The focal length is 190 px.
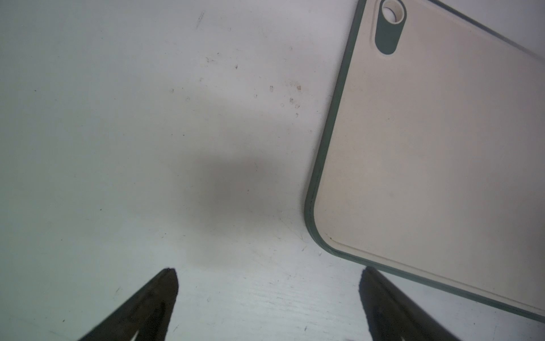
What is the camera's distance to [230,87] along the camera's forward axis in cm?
17.5

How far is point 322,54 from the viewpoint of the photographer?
0.633 ft

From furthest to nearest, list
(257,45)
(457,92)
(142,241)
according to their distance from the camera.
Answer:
(457,92)
(257,45)
(142,241)

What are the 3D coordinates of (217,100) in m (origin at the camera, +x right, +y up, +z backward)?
(-0.047, 0.057, -0.172)

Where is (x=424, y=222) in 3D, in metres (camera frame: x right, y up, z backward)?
(0.152, -0.050, -0.188)

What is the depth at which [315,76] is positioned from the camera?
0.621 feet

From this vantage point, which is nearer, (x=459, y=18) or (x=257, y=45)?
(x=257, y=45)

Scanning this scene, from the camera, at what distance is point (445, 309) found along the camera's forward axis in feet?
0.607

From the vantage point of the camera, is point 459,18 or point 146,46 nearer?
point 146,46

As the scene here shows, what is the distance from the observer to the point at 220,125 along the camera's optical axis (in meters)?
0.170

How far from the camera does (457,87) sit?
21.1cm

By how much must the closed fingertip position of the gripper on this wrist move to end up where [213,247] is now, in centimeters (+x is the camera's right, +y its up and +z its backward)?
(-4.8, -1.1, -6.4)

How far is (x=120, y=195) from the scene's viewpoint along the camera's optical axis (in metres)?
0.152

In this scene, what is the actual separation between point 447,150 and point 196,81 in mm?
261

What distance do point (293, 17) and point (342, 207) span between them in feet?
0.597

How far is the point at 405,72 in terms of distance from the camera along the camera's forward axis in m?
0.201

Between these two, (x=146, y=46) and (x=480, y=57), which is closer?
(x=146, y=46)

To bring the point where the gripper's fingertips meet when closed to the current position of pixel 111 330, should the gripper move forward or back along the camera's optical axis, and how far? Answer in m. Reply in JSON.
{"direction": "back", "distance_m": 0.036}

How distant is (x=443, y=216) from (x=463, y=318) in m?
0.095

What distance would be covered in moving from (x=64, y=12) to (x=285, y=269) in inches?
10.84

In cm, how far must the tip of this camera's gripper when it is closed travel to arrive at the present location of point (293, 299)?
9.2

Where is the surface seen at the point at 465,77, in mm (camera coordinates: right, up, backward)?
(221, 96, -214)

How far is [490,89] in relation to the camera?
0.717 ft

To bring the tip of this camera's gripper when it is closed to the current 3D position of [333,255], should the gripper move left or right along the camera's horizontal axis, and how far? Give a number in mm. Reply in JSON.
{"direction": "right", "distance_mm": 58}

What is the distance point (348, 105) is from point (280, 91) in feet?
0.223

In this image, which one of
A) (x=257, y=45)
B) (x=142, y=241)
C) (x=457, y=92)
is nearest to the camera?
(x=142, y=241)

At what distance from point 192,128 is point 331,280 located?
0.580ft
